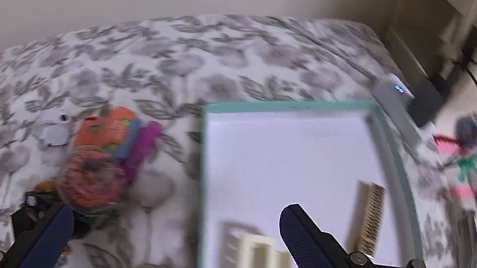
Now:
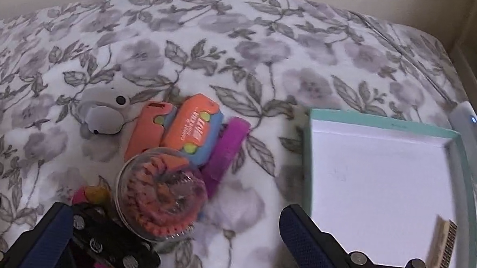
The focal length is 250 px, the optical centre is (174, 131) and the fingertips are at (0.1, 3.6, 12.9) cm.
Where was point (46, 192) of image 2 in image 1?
[15, 195]
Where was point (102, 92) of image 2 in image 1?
[53, 114]
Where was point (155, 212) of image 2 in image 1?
[84, 190]
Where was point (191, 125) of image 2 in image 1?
[113, 129]
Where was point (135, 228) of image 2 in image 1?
[72, 205]
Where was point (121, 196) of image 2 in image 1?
[61, 183]
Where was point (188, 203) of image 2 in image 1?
[109, 184]
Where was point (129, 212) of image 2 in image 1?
[67, 193]
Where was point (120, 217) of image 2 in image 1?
[62, 198]
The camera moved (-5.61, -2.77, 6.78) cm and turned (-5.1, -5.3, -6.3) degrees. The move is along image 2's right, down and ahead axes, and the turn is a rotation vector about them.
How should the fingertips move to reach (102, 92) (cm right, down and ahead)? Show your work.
Match in image 1: (53, 114)
Lens distortion: too large to triangulate
Depth: about 23.2 cm
Right of the camera: about -7.0 cm
Down from the camera: about -3.8 cm
Offset = (right, down, depth) - fingertips = (-7.0, -3.8, 23.2) - (0.1, 3.6, 12.9) = (-7.1, -7.4, 10.3) cm
If I closed now, would that point be between the fingertips? no
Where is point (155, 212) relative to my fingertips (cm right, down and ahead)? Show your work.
Match in image 1: (84, 190)
Lens distortion: small
Corrected for the turn = (84, 190) rotated by (5.1, 5.3, 6.3) degrees = (106, 157)
Shift in y = 157 - 212 = -55 px
Pixels from centre = 157 - 131 = 26 px
Depth = (focal length * move down - pixels from centre * move ahead) / shift = (250 * (-2.77) - 26 * 6.78) / (-55) = (-692.5 - 176.28) / (-55) = -868.78 / (-55) = 15.8 cm
Right of the camera: about -1.2 cm
Down from the camera: about 5.3 cm
Offset = (right, down, depth) - fingertips = (-1.2, 5.3, 15.8) - (0.1, 3.6, 12.9) = (-1.3, 1.7, 2.9) cm
If I closed now, would that point be between the fingertips? no
